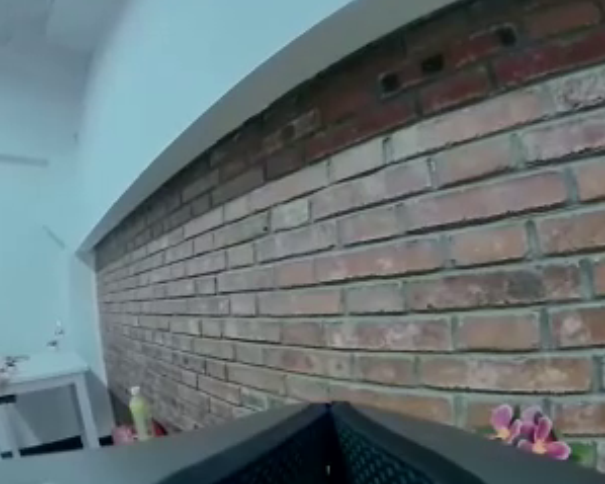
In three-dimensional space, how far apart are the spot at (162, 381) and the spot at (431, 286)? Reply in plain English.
Between the spot at (162, 381) and the spot at (431, 286), the distance is 1.134 metres.
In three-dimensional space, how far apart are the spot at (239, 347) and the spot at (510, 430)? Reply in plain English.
Between the spot at (239, 347) and the spot at (510, 430), the distance is 0.617 metres.
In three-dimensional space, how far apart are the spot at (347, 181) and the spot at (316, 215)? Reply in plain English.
Between the spot at (347, 181) and the spot at (316, 215), the distance is 0.088 metres.
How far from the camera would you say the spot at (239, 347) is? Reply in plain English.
Measured from the camera, the spot at (239, 347) is 0.728 metres away.
